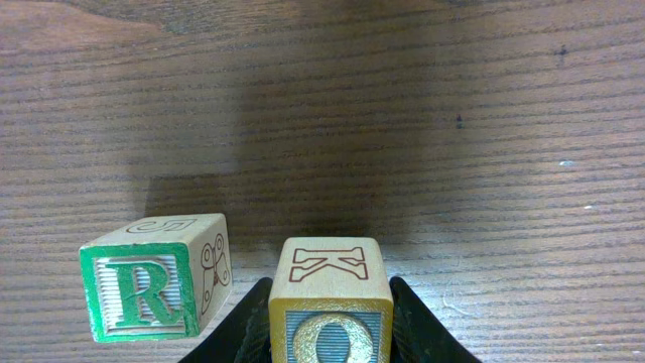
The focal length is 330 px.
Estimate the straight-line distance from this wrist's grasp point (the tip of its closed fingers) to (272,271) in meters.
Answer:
0.03

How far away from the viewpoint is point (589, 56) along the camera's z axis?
103 mm

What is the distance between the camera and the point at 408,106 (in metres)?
0.11

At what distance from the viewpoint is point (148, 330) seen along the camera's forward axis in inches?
3.46

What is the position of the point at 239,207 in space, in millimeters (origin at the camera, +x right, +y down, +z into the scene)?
(-30, 9, 114)

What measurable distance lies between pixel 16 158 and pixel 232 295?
89mm

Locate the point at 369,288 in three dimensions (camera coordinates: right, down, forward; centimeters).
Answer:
(1.0, 2.5, 7.7)

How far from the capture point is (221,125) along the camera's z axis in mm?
110

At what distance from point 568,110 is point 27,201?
18.8 centimetres

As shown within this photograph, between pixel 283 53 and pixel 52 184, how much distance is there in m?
0.09

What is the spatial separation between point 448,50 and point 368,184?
0.05 metres

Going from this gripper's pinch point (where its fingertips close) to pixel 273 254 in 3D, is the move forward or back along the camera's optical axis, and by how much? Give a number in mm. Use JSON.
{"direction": "forward", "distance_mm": 21}

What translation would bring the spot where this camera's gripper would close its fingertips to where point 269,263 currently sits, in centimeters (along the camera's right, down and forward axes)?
(-1.9, -0.5, 2.1)

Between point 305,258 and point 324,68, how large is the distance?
0.198 feet

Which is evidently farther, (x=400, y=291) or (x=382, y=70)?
(x=382, y=70)

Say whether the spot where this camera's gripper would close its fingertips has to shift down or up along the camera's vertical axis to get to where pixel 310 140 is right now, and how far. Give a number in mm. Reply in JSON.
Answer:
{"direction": "up", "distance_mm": 47}

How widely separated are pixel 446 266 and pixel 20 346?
16.2cm

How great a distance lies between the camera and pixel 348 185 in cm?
11.1

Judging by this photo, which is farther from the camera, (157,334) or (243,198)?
(243,198)

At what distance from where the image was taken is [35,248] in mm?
118

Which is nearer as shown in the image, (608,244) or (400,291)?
(400,291)

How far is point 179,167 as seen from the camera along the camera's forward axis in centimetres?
11.2

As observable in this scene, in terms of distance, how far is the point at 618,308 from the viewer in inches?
4.55

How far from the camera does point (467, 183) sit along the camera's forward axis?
0.362 ft

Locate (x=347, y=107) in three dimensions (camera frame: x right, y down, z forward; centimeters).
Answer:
(0.7, -2.4, 10.8)
